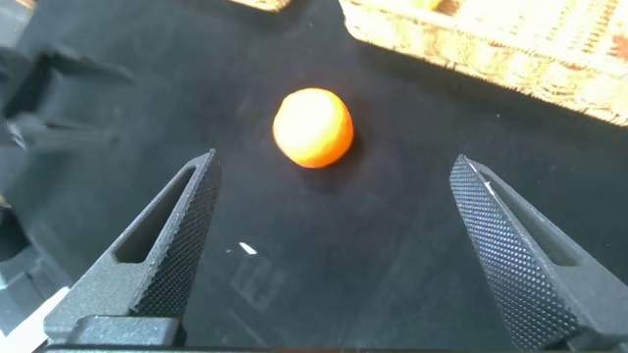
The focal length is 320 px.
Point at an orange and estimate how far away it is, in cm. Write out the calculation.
Position in the image: (312, 126)
Endpoints: (284, 98), (341, 155)
Size in the image = sqrt((341 - 284)^2 + (155 - 98)^2) = 81 px
Real size ≈ 7.6 cm
Distance = focal length * real size / size in the image = 320 * 7.6 / 81 = 30.0 cm
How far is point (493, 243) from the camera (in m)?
0.098
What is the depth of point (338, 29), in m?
0.357
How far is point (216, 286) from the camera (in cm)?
34.6
